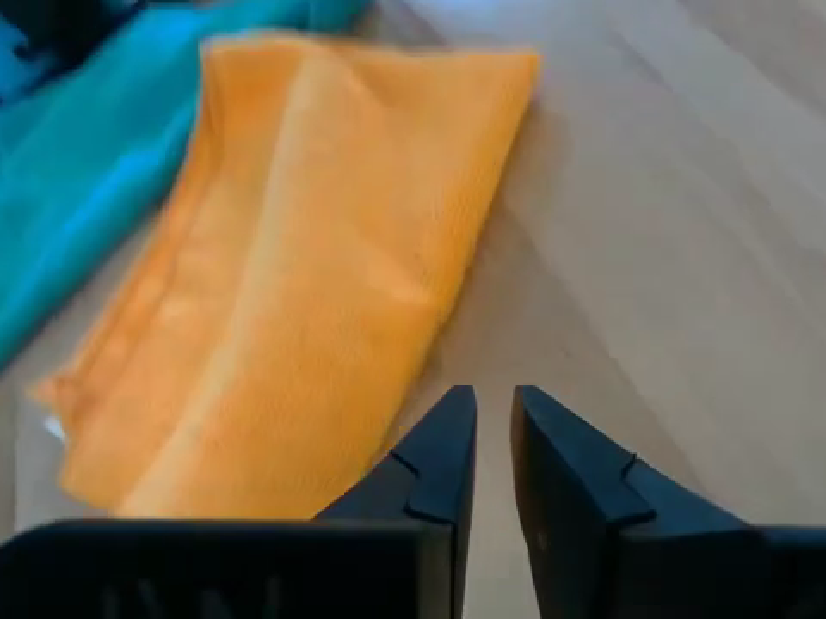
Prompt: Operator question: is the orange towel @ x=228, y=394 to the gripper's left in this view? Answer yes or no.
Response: Yes.

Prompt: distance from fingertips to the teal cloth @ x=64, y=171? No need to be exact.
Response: 300 millimeters.

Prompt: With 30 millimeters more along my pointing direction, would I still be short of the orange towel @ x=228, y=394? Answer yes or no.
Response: Yes.

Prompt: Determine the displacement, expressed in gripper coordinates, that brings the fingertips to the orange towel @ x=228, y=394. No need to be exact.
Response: Left 77 millimeters / down 25 millimeters / forward 54 millimeters.

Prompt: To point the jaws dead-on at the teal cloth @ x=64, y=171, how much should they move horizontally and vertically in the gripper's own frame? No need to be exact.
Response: Left 215 millimeters / up 27 millimeters.

